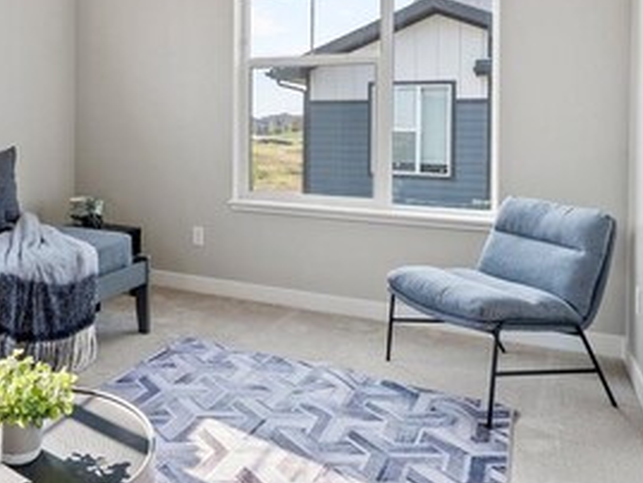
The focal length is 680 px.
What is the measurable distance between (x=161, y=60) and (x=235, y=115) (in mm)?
661

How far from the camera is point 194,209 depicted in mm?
4392

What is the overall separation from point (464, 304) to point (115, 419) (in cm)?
152

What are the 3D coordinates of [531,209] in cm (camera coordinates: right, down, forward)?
(90, -16, 333)

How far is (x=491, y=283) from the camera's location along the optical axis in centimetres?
312

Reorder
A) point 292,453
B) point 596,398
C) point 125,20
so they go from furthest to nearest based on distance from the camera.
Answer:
point 125,20 → point 596,398 → point 292,453

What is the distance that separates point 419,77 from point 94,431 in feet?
9.56

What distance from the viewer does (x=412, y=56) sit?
13.0ft

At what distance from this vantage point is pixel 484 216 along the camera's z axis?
385 centimetres

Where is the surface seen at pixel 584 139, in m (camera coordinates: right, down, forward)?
(1.24, -0.51, 3.67)

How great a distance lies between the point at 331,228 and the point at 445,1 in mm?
1410

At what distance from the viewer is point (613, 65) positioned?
11.8ft

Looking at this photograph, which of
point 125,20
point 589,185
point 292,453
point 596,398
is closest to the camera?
point 292,453

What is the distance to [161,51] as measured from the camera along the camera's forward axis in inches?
170

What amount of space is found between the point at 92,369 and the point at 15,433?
154cm

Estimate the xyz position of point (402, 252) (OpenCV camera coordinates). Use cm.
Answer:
(41, 5, 400)

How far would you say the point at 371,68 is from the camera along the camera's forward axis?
402cm

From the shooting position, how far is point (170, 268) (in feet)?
14.7

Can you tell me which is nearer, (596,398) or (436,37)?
(596,398)

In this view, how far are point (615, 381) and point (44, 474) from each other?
2649 mm

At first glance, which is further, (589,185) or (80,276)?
(589,185)

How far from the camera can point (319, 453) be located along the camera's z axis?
7.82 ft

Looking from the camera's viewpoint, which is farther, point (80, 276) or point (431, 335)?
point (431, 335)
